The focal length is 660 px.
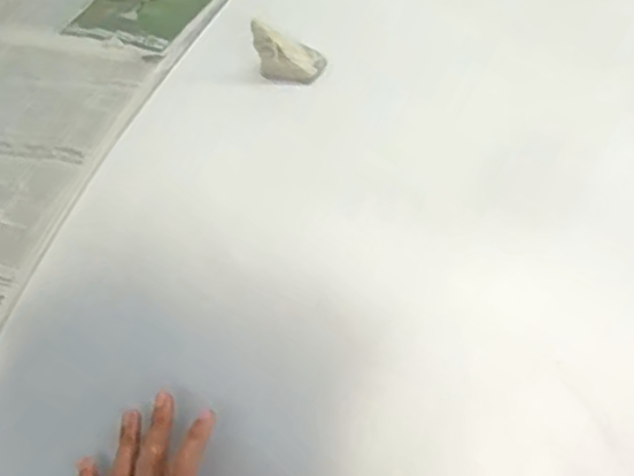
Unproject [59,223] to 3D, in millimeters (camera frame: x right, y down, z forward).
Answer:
(-259, -14, 661)

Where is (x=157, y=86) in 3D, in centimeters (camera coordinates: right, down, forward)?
(-18.0, -17.0, 74.4)

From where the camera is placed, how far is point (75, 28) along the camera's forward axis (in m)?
0.863

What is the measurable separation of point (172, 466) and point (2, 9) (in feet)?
2.670

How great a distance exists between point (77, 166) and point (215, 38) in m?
0.217

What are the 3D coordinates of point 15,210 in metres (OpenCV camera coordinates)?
(-0.315, -0.028, 0.688)

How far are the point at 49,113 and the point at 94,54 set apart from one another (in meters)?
0.099

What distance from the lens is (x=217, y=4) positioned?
814 millimetres

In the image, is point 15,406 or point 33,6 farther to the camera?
point 33,6

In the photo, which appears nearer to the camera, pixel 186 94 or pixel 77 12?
pixel 186 94

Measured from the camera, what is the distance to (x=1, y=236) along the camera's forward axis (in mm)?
674

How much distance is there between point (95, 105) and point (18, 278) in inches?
9.08

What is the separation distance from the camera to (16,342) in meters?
0.594

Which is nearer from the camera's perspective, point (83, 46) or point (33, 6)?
point (83, 46)

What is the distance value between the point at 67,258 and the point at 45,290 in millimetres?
36

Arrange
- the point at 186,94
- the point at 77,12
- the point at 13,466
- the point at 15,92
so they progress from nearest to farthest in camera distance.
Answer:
the point at 13,466, the point at 186,94, the point at 15,92, the point at 77,12

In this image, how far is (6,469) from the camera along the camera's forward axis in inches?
22.21

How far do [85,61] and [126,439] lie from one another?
0.506 m

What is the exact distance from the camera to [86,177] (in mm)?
687

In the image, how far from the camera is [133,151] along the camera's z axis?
690mm

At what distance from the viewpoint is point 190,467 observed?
1.543 feet

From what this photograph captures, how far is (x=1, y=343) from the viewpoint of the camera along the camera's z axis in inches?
23.58

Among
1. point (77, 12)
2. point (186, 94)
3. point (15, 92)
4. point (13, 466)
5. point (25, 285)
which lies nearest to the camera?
point (13, 466)
